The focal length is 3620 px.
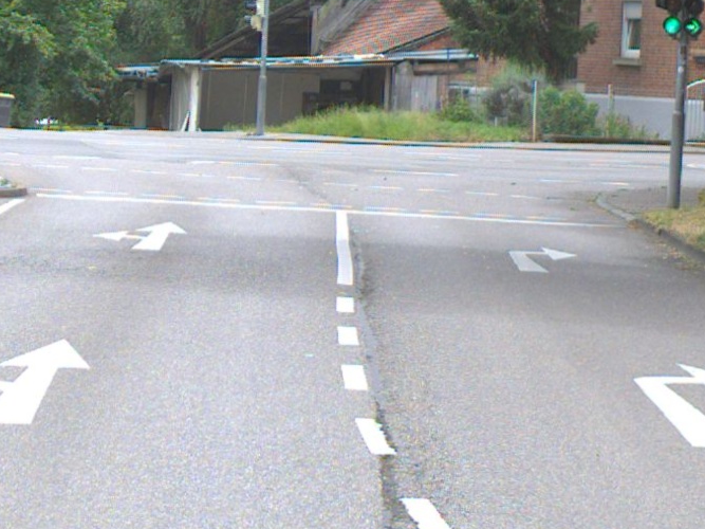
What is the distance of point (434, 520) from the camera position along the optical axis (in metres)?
13.1

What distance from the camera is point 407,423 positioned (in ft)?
54.4

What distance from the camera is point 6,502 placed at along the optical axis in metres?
13.1

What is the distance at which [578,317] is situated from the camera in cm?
2483

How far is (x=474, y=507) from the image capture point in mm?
13497

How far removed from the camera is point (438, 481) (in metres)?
14.2

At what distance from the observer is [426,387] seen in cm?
1851

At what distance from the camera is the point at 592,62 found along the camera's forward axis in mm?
79512

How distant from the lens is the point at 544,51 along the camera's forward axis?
3091 inches

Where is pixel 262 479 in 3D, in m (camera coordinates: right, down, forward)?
(-0.35, 0.83, 14.19)
